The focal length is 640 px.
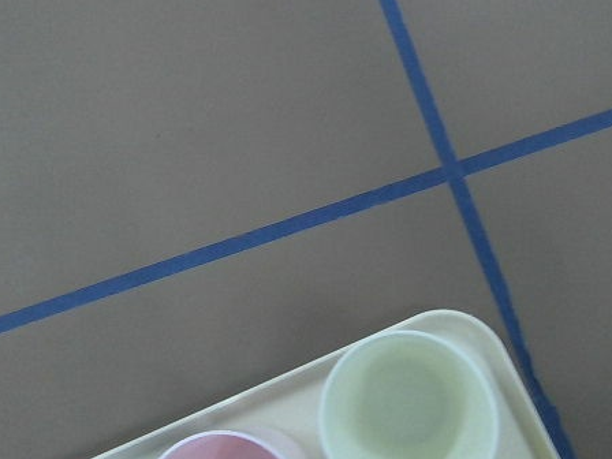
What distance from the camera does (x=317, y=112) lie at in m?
0.390

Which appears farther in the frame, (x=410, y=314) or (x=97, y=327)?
(x=97, y=327)

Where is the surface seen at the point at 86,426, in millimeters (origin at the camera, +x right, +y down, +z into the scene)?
(-128, 116, 378)

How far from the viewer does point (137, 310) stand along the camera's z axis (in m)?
0.385

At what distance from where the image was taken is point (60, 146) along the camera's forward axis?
41.1 centimetres

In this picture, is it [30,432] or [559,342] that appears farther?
[30,432]

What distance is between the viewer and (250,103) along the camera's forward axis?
15.64 inches

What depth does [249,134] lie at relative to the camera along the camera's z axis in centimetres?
39.4

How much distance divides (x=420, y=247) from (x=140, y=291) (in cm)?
16.9

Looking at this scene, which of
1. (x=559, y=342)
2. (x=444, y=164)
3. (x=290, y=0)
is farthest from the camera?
(x=290, y=0)

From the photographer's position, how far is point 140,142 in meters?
0.403

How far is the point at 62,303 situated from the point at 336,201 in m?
0.178

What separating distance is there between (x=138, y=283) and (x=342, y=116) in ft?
0.522

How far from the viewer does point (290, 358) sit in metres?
0.367

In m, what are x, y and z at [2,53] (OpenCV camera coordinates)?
(-0.200, -0.115, 0.428)

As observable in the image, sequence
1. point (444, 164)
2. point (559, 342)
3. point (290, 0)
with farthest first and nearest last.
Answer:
1. point (290, 0)
2. point (444, 164)
3. point (559, 342)

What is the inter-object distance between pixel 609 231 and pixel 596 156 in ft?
0.146

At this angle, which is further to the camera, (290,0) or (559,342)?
(290,0)

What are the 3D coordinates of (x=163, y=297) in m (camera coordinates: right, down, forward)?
(-0.085, 0.040, 0.384)

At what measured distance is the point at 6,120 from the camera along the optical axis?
0.419m

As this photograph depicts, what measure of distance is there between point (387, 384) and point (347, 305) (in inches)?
1.97

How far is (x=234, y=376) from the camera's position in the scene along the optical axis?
1.213 feet

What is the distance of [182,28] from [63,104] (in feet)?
0.297
